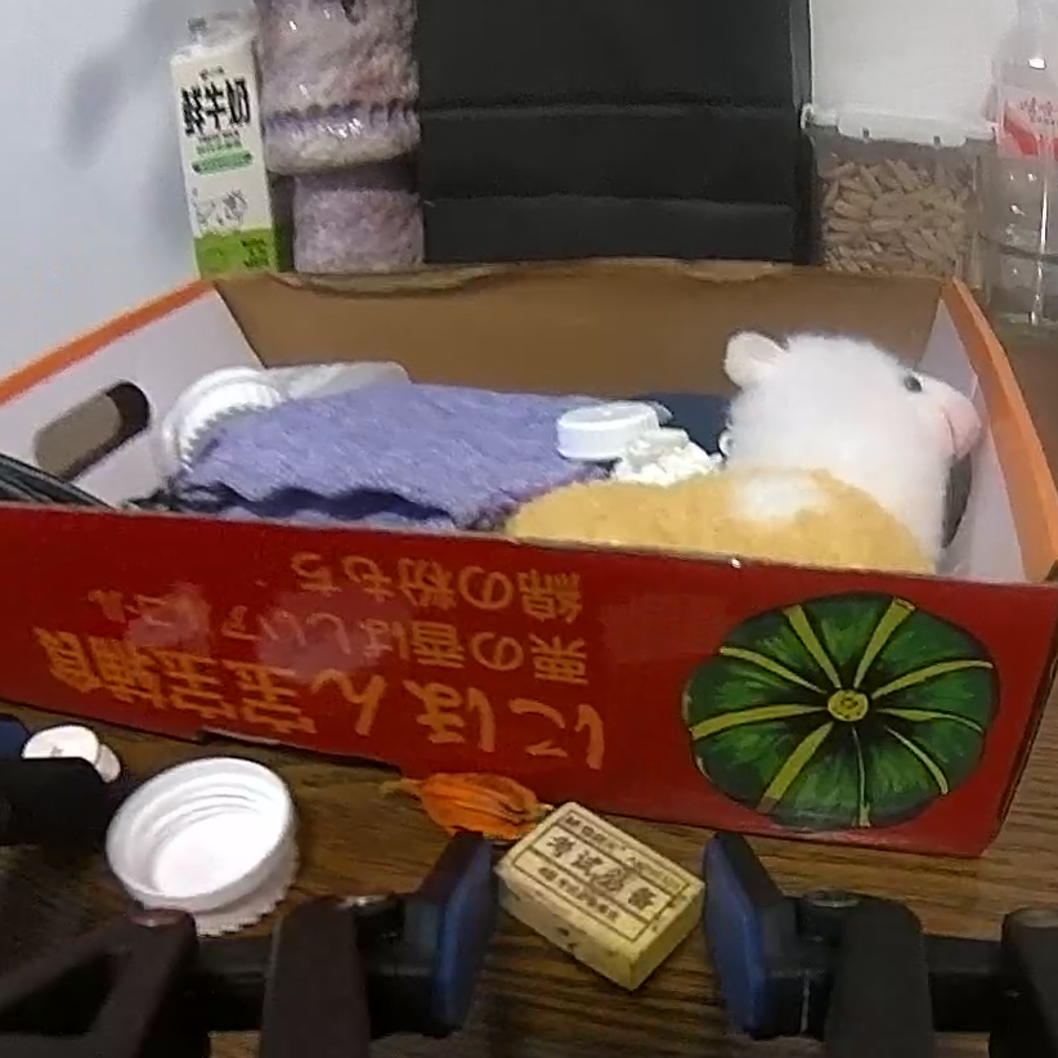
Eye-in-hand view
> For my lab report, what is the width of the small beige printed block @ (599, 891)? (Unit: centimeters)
~2.4 cm
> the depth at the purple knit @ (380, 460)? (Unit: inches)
~9.3 in
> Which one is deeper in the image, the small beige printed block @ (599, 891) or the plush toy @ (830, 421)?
The plush toy
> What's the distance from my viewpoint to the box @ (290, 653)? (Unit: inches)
~7.8 in
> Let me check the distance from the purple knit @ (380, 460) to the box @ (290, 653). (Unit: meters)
~0.063 m
